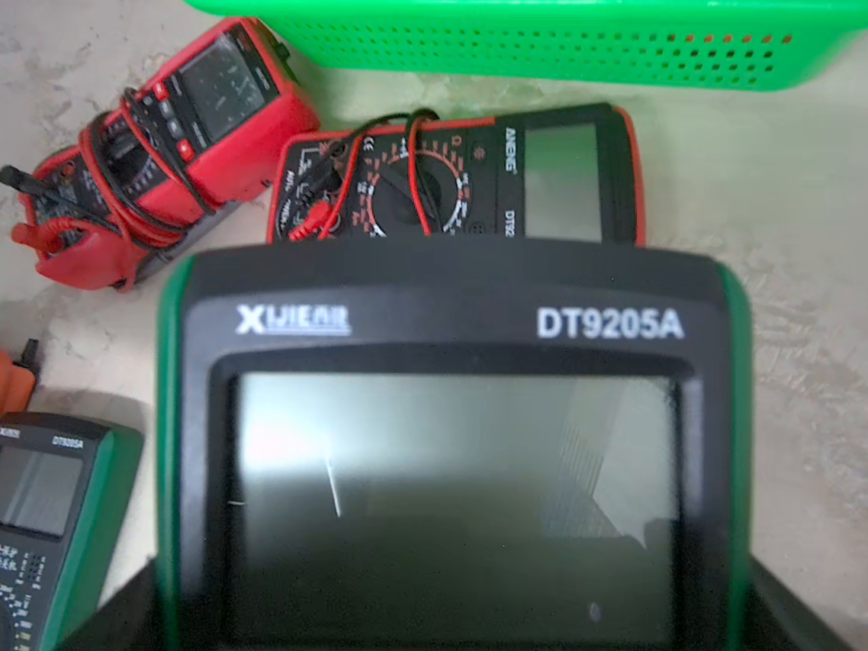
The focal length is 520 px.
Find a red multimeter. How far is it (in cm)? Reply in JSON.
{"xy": [121, 200], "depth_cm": 27.9}
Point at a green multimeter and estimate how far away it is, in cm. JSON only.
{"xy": [56, 473], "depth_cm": 27.5}
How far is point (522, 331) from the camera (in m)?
0.065
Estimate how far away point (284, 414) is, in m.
0.068
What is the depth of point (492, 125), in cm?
26.1
